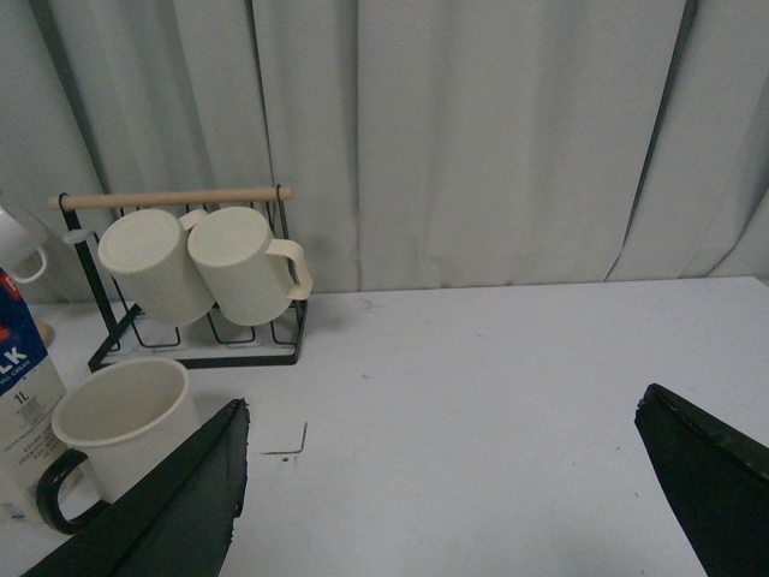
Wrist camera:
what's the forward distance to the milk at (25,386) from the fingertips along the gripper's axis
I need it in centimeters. 17.1 cm
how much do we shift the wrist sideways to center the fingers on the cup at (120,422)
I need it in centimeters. 23.1 cm to the left
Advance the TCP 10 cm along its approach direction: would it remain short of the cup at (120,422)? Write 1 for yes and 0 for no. 1
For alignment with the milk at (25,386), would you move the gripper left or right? Left
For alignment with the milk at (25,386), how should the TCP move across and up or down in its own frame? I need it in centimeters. 25.3 cm to the left and 14.6 cm down
